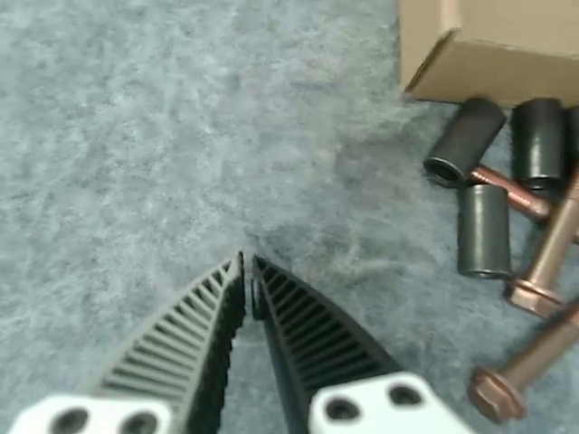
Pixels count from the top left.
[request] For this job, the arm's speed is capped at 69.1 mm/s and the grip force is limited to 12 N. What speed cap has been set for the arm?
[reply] The arm's speed is capped at 69.1 mm/s.
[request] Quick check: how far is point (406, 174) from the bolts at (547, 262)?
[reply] 2.2 in
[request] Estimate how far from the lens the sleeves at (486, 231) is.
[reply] 5.4 in
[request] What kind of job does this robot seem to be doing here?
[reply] Probably picking up or sorting hardware parts
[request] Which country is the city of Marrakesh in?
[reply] Marrakesh is in Morocco.
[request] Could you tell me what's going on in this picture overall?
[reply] A gripper with dark ribbed fingers and white mounts reaches over a mottled grey surface. On the right are several dark metal cylinders and copper-coloured bolts, with part of a brown cardboard box above them. The left side of the surface is empty.
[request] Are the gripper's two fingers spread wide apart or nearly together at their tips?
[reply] The fingertips are nearly together, with only a narrow gap between them.
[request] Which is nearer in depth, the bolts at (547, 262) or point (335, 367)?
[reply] Point (335, 367)
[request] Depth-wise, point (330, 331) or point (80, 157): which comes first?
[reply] Point (330, 331)
